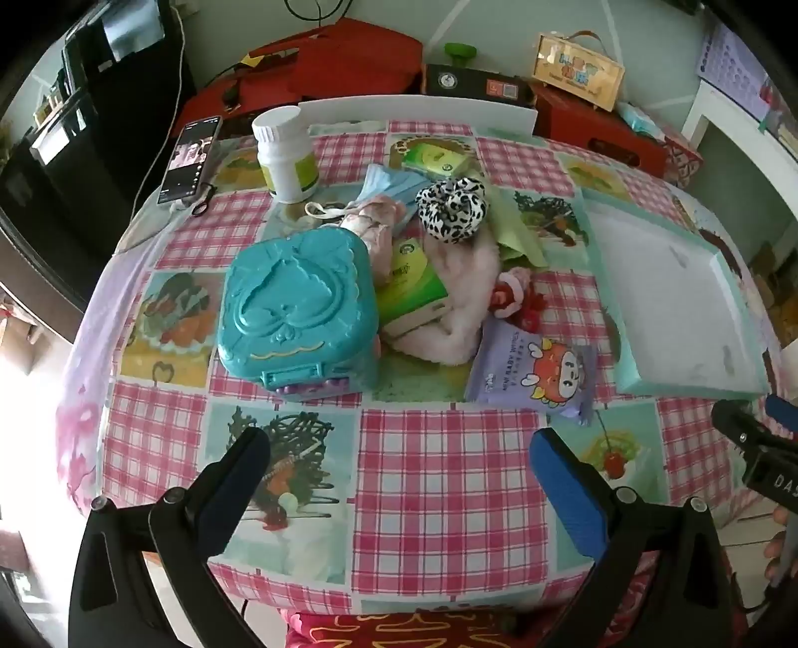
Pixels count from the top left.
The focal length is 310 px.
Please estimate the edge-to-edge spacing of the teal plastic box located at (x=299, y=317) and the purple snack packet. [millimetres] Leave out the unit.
55
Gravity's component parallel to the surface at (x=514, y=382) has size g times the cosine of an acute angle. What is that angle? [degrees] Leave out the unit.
74
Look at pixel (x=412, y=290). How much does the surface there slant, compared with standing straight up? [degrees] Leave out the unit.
78
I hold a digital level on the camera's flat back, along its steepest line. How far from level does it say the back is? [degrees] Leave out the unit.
29
